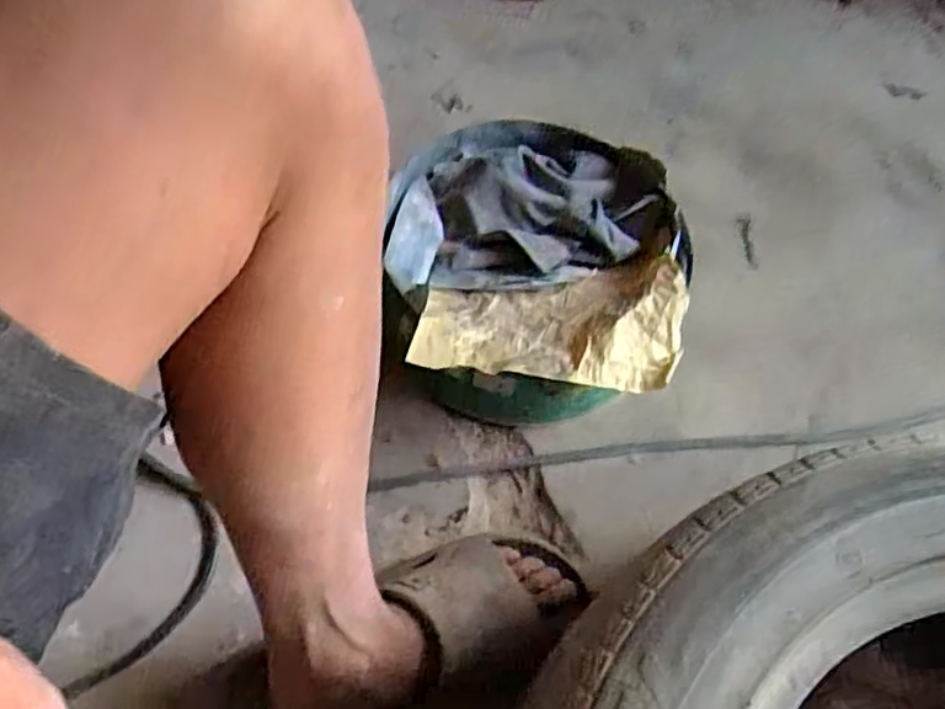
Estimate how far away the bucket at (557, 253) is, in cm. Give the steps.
Endpoints: (384, 271), (692, 271)
Actual span ~ 27.4 cm
Apparent span = 692 - 384 = 308 px
Focal length ~ 760 px
Depth = focal length * actual span / apparent span = 760 * 27.4 / 308 = 67.6 cm
